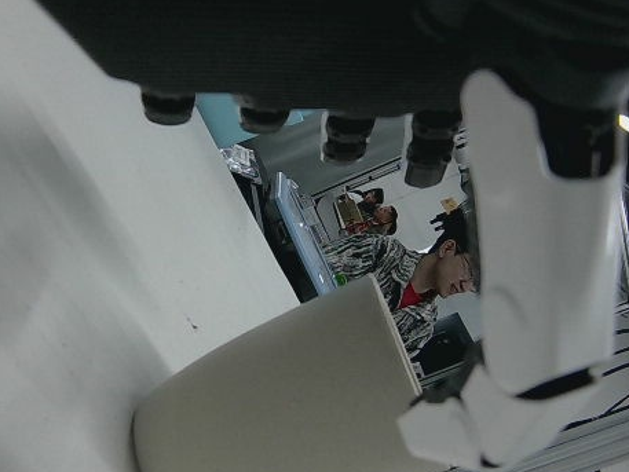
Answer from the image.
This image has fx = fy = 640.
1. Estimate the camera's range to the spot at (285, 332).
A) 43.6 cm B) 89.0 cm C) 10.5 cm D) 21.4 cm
D
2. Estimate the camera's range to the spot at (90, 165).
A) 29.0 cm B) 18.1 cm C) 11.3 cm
A
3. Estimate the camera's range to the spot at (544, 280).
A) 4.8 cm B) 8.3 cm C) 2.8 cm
B
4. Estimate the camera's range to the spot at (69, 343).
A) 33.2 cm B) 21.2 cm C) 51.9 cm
B
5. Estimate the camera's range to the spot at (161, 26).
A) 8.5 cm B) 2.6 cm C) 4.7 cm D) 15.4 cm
A
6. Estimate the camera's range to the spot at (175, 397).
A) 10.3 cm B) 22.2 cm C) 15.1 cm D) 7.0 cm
B
